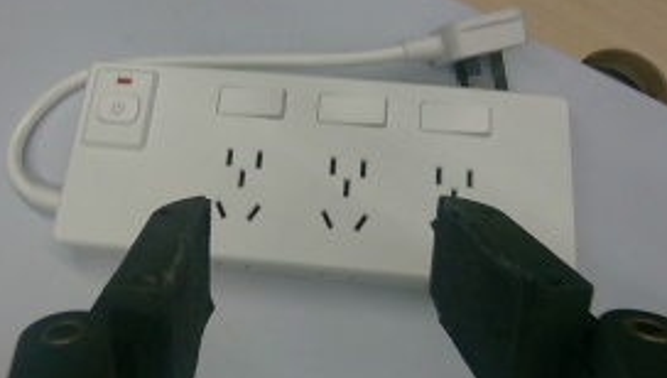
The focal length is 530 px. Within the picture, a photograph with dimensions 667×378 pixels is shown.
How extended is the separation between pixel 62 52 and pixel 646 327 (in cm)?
27.6

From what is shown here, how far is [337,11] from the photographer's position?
0.280m

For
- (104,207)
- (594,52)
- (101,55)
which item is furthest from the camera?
(594,52)

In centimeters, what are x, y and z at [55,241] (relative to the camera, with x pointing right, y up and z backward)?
(-12.8, -2.4, -23.0)

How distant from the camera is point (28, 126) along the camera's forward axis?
0.244 meters

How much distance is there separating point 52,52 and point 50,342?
24.5 centimetres

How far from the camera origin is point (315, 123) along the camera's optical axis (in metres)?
0.230

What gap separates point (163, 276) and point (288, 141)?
0.156m

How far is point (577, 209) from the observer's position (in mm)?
250

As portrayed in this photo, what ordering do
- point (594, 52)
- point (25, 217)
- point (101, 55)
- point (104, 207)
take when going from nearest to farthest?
point (104, 207), point (25, 217), point (101, 55), point (594, 52)

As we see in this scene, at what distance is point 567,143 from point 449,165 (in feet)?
0.167

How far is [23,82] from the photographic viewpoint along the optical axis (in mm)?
256

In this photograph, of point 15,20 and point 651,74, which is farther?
point 651,74

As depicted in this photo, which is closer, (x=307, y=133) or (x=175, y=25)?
(x=307, y=133)

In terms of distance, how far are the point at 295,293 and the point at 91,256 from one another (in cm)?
9.4

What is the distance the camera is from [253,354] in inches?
8.66

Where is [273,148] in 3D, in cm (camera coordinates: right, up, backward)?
(-2.6, 1.7, -22.5)

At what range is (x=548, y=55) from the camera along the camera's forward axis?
276 millimetres

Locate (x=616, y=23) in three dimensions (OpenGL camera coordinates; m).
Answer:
(0.153, 0.090, -0.313)

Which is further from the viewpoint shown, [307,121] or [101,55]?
[101,55]

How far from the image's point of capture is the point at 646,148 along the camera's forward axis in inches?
10.29

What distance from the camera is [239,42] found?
0.270 meters

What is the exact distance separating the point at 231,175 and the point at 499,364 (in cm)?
15.7
